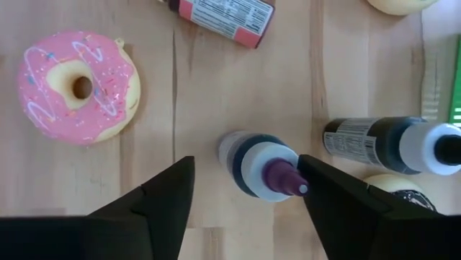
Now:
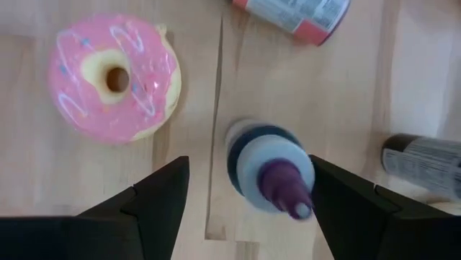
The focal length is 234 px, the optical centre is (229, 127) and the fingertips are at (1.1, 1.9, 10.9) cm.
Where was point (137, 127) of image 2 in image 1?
[101, 127]
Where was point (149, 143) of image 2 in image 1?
[116, 144]
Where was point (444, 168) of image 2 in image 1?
[360, 139]
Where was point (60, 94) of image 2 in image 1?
[28, 103]
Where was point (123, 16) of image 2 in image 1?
[84, 31]
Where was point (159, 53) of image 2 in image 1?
[117, 61]
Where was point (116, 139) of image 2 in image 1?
[82, 138]
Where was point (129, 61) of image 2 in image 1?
[90, 70]
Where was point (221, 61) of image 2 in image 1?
[176, 67]
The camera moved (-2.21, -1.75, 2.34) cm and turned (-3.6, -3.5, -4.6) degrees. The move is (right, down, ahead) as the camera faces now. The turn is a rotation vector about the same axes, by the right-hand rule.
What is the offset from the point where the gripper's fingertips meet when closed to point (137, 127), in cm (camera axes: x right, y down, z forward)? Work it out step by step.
Match in image 1: (101, 127)
Lens distortion: small
With the camera's turn undone = (101, 127) rotated by (3.6, 3.5, 4.6) degrees = (120, 103)
Disparity in y = 103 - 127 = -24 px
Pixels from centre = 103 - 127 = -24 px
Depth = (focal length × move down - pixels from centre × move ahead) / disparity = (234 × (-1.75) - (-24) × 2.34) / (-24) = (-409.5 - (-56.16)) / (-24) = -353.34 / (-24) = 14.7 cm
Right of the camera = (x - centre x) × depth / focal length = (137 - 229) × 14.7 / 234 = -5.8 cm
Down from the camera = (y - centre y) × depth / focal length = (127 - 127) × 14.7 / 234 = 0.0 cm
Offset = (right, down, depth) - fingertips = (-5.8, 0.0, 14.7) - (1.1, 1.9, 10.9) = (-6.9, -1.9, 3.8) cm
Between the fingers? no
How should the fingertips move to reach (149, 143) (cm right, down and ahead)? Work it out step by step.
Match in image 1: (116, 144)
Lens distortion: small
With the camera's turn undone = (116, 144) rotated by (3.6, 3.5, 4.6) degrees = (133, 121)
Disparity in y = 121 - 143 = -22 px
Pixels from centre = 121 - 127 = -6 px
Depth = (focal length × move down - pixels from centre × move ahead) / disparity = (234 × (-1.75) - (-6) × 2.34) / (-22) = (-409.5 - (-14.04)) / (-22) = -395.46 / (-22) = 18.0 cm
Right of the camera = (x - centre x) × depth / focal length = (149 - 229) × 18.0 / 234 = -6.2 cm
Down from the camera = (y - centre y) × depth / focal length = (143 - 127) × 18.0 / 234 = 1.2 cm
Offset = (right, down, depth) - fingertips = (-6.2, 1.2, 18.0) - (1.1, 1.9, 10.9) = (-7.3, -0.7, 7.1) cm
Between the fingers? no
